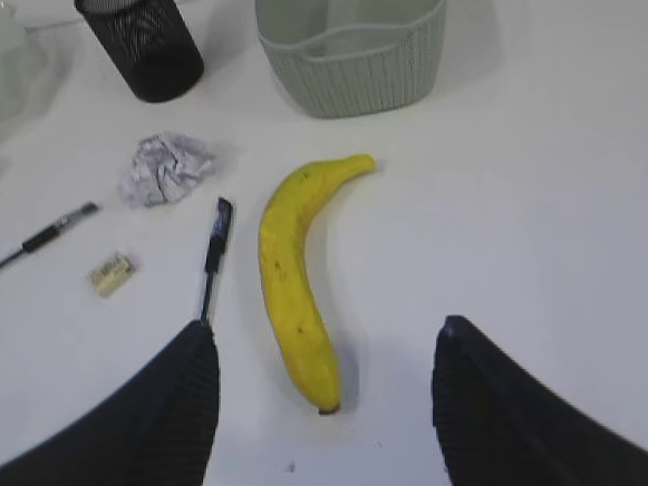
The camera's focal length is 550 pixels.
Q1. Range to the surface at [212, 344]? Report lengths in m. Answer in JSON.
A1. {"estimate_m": 0.114}

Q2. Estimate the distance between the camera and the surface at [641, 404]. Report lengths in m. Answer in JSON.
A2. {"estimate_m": 0.316}

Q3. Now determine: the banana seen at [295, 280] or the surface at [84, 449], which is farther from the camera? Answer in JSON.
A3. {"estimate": "banana seen at [295, 280]"}

